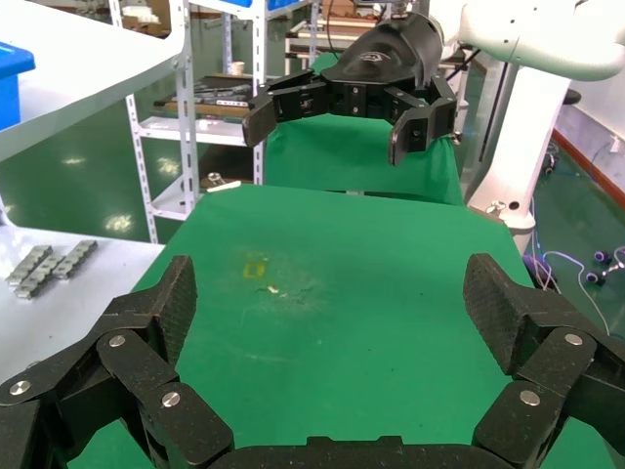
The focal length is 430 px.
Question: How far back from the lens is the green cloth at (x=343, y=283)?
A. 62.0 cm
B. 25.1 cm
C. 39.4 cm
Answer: A

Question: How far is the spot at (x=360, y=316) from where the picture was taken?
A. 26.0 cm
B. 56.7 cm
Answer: B

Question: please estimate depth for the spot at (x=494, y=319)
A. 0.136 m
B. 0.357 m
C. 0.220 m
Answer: A

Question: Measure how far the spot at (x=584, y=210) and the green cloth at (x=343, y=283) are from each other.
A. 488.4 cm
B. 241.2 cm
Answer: B

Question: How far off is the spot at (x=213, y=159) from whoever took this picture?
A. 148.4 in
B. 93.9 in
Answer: B

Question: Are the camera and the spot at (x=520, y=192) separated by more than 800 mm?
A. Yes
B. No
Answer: A

